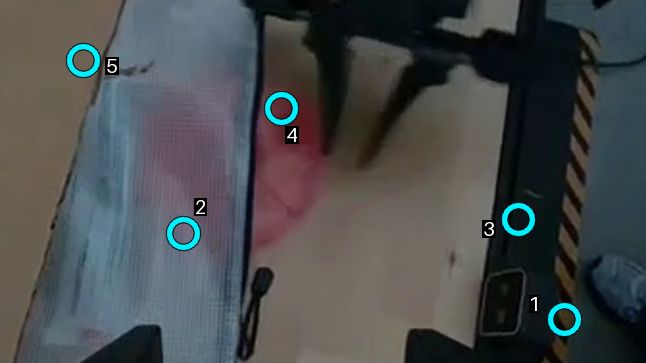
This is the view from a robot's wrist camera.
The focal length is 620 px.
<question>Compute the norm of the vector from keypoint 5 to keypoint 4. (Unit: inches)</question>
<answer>9 in</answer>
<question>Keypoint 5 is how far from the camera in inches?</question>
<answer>10 in</answer>
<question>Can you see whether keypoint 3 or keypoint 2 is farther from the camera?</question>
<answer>Keypoint 3</answer>
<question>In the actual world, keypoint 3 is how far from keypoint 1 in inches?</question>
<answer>36 in</answer>
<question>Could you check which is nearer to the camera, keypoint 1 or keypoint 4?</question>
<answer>Keypoint 4</answer>
